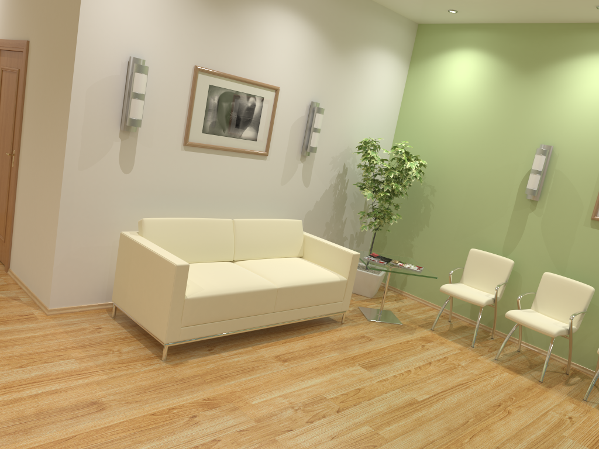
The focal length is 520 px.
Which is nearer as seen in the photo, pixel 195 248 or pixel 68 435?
pixel 68 435

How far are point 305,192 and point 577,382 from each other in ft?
10.8

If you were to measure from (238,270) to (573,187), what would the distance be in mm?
3441

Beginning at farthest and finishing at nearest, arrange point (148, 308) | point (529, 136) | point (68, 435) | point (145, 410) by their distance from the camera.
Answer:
point (529, 136), point (148, 308), point (145, 410), point (68, 435)

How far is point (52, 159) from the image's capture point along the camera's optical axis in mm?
4117

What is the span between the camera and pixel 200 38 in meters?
4.47

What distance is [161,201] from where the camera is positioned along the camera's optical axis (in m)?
4.62

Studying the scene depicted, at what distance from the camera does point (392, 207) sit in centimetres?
674

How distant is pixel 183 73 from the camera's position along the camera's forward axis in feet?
14.6

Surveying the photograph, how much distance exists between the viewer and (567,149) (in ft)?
17.2

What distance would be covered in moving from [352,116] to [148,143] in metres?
2.61

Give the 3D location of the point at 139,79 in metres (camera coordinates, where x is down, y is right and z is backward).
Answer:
(-1.13, -1.25, -4.04)

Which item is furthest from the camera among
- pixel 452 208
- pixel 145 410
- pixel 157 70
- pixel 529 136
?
pixel 452 208

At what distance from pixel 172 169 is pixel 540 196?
148 inches

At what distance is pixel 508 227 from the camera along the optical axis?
5.68m

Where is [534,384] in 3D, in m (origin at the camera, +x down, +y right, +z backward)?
(1.42, 2.08, -4.60)

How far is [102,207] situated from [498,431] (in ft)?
11.4

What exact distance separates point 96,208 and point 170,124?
94cm

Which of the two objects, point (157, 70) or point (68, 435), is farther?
point (157, 70)

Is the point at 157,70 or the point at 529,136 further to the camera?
the point at 529,136

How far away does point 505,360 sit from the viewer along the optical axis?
5052mm

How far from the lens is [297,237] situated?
5389mm

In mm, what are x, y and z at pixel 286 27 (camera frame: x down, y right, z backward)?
(-1926, -123, -5075)
